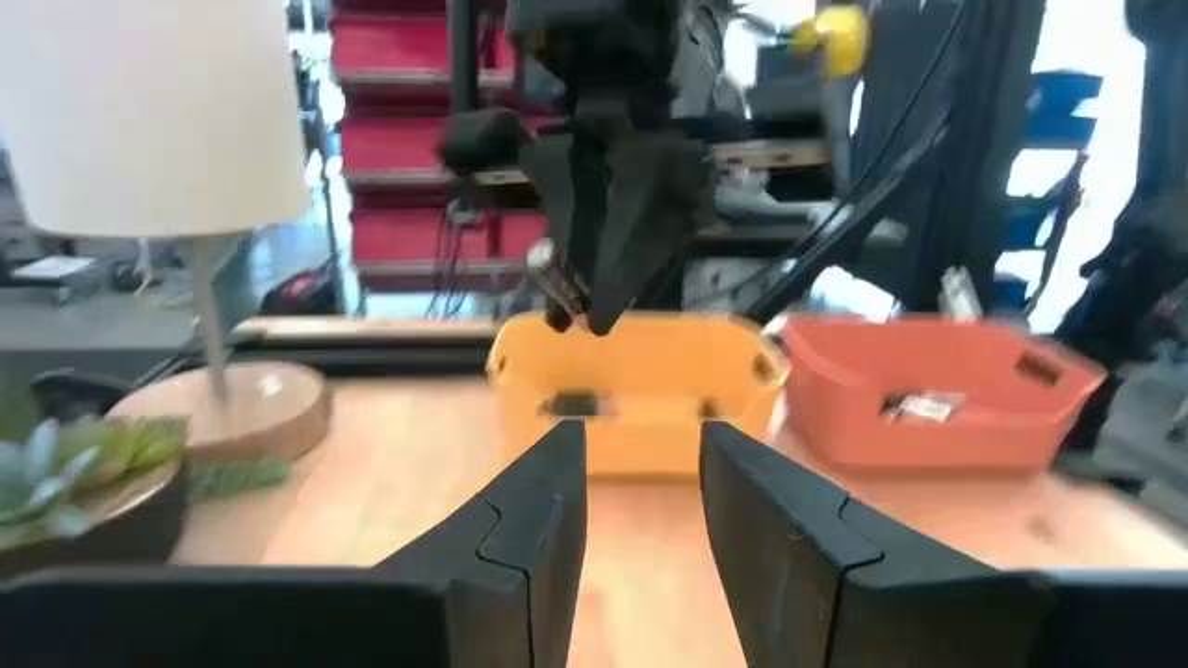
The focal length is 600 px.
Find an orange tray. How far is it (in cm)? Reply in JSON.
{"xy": [682, 370], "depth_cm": 52.0}
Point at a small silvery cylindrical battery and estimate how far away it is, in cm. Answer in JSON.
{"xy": [554, 279], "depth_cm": 24.2}
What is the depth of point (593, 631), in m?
0.30
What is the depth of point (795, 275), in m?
0.58
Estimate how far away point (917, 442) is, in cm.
42.1
